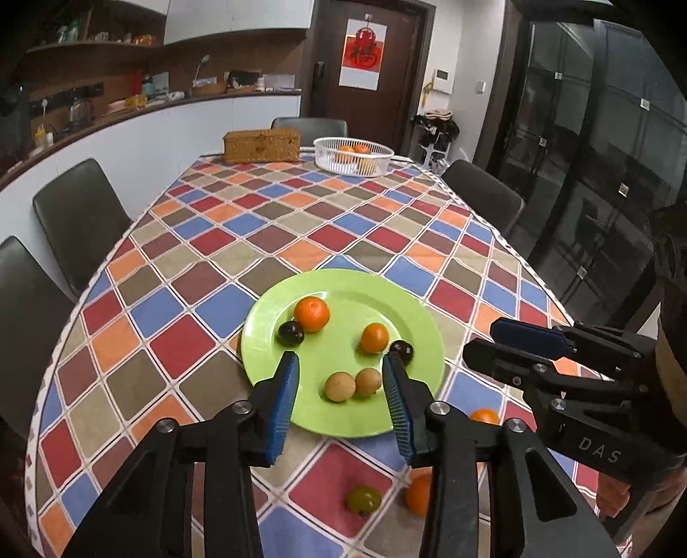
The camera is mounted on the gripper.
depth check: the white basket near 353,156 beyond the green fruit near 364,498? Yes.
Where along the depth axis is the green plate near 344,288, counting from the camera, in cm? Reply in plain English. The distance from the camera to the green plate near 344,288 is 33.9 centimetres.
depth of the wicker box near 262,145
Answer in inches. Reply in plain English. In this image, the depth of the wicker box near 262,145 is roughly 28.5 inches.
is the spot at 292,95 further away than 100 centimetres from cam Yes.
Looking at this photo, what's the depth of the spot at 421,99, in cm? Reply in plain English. The distance between the lens and the spot at 421,99 is 169.6 centimetres.
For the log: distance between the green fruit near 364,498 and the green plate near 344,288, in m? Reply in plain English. The direct distance between the green fruit near 364,498 and the green plate near 344,288 works out to 0.245 metres.
